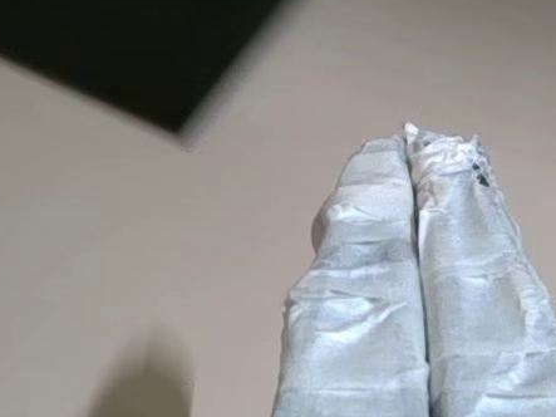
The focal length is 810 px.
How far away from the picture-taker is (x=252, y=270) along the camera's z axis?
294mm

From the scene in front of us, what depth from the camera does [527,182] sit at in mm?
310

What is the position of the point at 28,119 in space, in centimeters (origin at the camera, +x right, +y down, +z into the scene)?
(-9.9, -3.5, 32.8)

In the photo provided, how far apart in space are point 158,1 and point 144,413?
183mm

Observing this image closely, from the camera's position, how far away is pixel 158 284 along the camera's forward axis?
0.291 meters

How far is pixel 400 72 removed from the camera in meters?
0.338

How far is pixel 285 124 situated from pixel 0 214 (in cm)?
11.3

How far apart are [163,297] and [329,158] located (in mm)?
84

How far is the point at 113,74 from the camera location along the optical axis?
1.108 feet

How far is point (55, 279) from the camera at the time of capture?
0.959 ft

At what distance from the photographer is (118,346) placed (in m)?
0.279

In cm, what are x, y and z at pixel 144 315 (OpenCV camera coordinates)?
(-4.6, 3.7, 28.5)

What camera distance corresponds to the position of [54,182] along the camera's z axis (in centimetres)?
31.3

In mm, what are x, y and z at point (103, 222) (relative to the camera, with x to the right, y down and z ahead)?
(-64, 5, 305)

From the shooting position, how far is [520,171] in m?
0.313

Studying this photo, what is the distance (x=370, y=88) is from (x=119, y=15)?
0.114 metres
